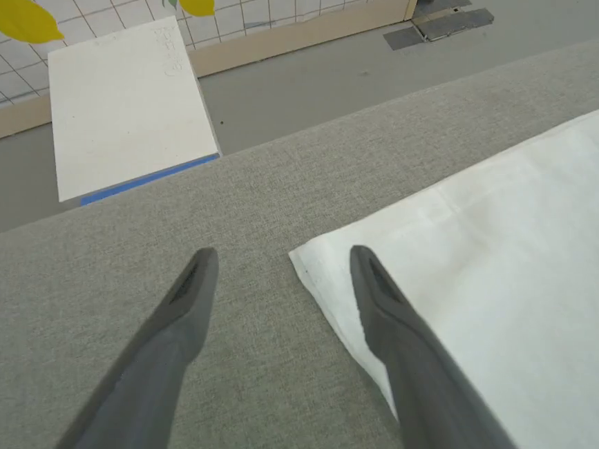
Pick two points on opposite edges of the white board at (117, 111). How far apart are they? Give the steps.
Real span: about 22.7 cm
Opposite edges: (53, 133), (198, 84)
Span in the image = sqrt((198 - 53)^2 + (133 - 84)^2) = 153 px
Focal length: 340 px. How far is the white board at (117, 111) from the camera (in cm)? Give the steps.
Depth = focal length * real span / span in the image = 340 * 22.7 / 153 = 50.4 cm
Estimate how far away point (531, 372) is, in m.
0.140
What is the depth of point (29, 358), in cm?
16.3
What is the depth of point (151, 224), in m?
0.192
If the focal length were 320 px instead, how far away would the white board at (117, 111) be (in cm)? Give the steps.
Depth = focal length * real span / span in the image = 320 * 22.7 / 153 = 47.5 cm
